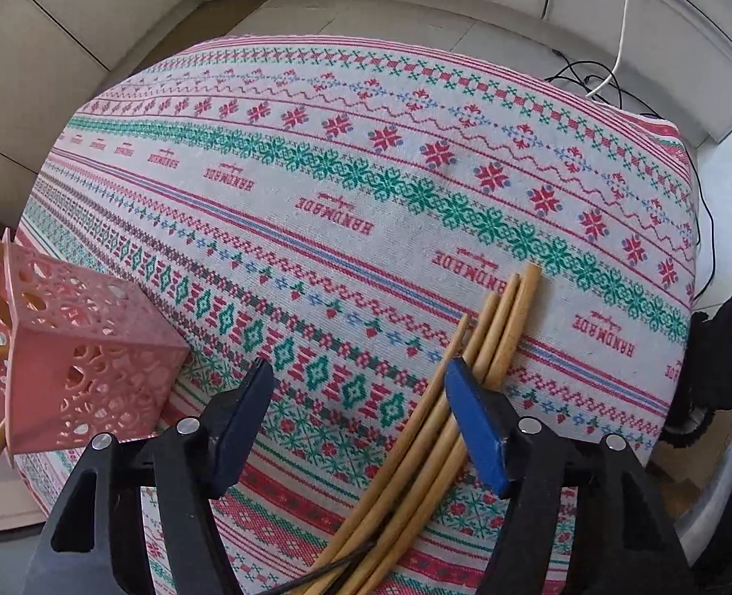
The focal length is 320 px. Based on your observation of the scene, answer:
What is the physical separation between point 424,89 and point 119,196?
223 mm

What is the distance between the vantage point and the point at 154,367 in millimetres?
122

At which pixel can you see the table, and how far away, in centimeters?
(339, 190), 14.3 centimeters

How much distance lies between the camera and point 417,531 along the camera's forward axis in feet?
0.363

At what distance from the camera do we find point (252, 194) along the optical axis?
15.2 cm

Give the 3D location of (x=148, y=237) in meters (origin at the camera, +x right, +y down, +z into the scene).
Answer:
(-0.136, -0.036, 0.162)

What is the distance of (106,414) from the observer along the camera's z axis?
0.331 feet

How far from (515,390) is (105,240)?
268 millimetres

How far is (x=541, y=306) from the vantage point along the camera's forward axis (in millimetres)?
121

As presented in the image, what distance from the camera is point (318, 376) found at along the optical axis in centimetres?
13.1

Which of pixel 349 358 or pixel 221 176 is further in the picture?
pixel 221 176

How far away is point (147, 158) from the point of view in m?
0.175

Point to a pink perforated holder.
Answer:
[87,355]

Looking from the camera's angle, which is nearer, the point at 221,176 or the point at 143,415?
the point at 143,415

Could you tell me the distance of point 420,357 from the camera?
0.417 ft

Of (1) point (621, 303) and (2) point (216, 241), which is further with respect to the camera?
(2) point (216, 241)

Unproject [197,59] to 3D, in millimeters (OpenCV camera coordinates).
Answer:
(-148, -207, 191)

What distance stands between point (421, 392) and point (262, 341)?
0.239 ft

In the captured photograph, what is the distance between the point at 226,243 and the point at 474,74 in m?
0.166
